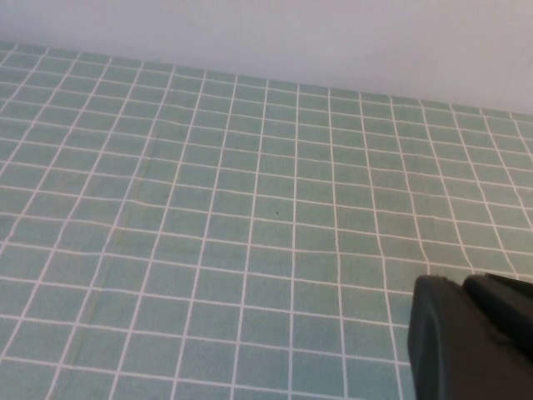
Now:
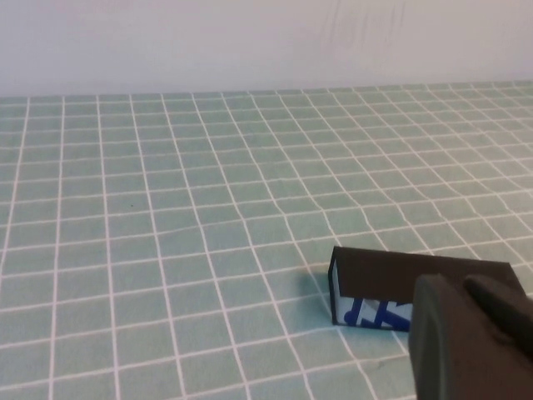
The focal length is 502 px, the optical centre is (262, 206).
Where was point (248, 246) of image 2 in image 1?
[382, 288]
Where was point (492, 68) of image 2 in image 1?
out of view
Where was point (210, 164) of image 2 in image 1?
[361, 182]
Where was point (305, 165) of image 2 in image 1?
[463, 205]
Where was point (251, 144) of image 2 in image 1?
[409, 167]
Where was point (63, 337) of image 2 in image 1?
[193, 337]
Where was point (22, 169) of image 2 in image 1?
[187, 150]
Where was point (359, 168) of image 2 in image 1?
[525, 223]
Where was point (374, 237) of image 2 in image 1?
hidden
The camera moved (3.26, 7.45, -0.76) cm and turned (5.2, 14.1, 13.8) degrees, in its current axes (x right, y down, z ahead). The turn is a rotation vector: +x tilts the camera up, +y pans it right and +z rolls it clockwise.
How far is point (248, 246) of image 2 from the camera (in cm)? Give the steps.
Match in image 1: (382, 288)
Lens distortion: small
Without the rotation = (382, 288) rotated by (-5.2, -14.1, -13.8) degrees = (279, 316)
Shift in y = 316 - 246 = 70 px
Pixels from centre = 316 - 206 = 110 px
Depth = (focal length · move down - pixels from centre · move ahead) / shift = (502 · 7.45 - 110 · (-0.76)) / 70 = (3739.9 - (-83.6)) / 70 = 3823.5 / 70 = 54.6 cm
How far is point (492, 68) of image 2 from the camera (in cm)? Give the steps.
Match in image 1: out of view, so can't triangulate
Depth ≈ 99.4 cm
